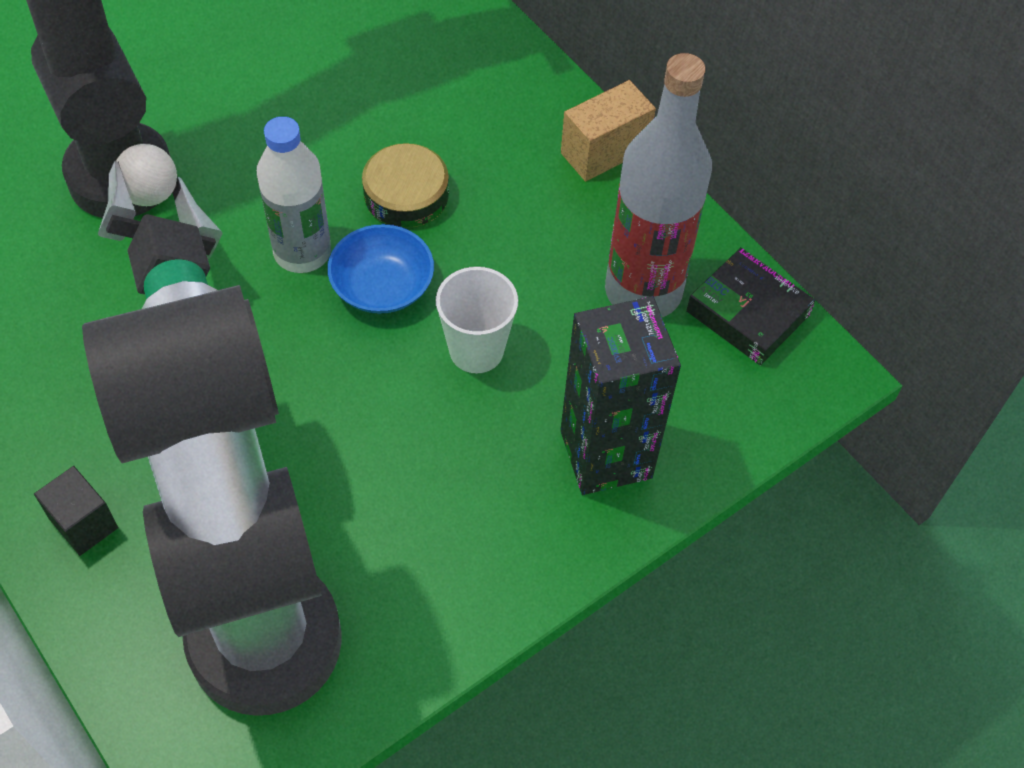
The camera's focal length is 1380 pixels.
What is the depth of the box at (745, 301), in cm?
131.0
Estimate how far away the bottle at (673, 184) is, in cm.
117.4
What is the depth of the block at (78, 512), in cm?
118.3
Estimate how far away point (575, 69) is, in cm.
148.7
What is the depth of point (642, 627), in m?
1.803
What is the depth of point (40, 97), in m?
1.447
